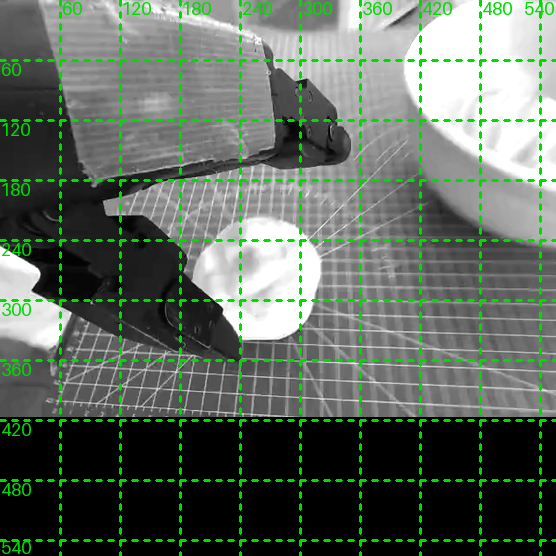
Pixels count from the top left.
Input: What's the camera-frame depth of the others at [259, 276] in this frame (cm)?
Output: Somewhere near 17.5 cm.
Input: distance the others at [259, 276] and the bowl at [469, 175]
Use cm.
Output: ~11.7 cm
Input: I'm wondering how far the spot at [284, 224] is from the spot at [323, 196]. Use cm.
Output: Somewhere around 8.4 cm.
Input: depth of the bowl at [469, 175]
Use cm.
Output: Its depth is about 16.8 cm.
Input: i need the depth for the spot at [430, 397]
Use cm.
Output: It's 18.4 cm away.
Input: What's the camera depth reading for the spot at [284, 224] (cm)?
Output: Depth: 19.8 cm.
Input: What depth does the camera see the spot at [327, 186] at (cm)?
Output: It's 27.9 cm away.
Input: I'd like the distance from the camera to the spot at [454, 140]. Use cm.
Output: About 16.2 cm from the camera.
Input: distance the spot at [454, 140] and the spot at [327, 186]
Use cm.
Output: Roughly 12.6 cm in a straight line.
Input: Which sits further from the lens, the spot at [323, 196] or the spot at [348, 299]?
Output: The spot at [323, 196], it's more distant.
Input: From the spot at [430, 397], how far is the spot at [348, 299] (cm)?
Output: 6.9 cm or so.
